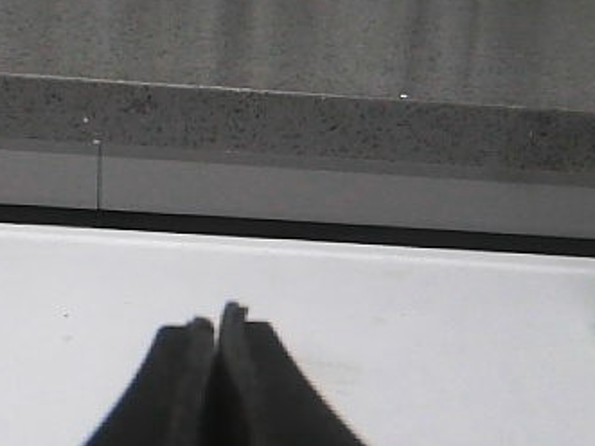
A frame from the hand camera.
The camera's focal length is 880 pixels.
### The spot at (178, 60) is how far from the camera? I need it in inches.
~21.2 in

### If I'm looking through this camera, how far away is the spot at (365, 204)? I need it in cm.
~55.4 cm

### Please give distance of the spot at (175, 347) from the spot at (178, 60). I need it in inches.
~17.4 in

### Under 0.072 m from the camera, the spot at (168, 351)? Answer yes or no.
No

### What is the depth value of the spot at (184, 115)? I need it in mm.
~506 mm

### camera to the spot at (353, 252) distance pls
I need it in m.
~0.548 m

